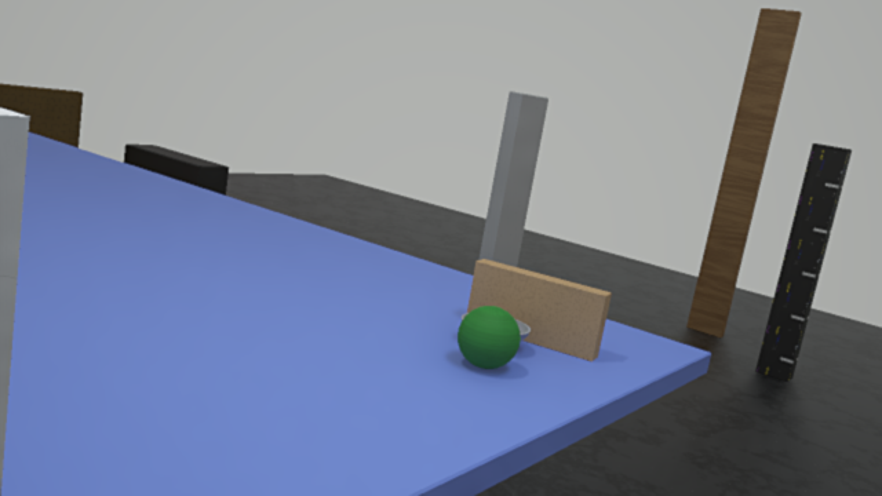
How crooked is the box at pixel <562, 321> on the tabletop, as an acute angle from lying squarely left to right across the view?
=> around 27 degrees
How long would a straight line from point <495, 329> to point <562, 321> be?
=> around 15.9 cm
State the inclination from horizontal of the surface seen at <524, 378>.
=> around 0 degrees
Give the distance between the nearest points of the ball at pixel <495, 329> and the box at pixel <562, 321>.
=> around 9.9 cm
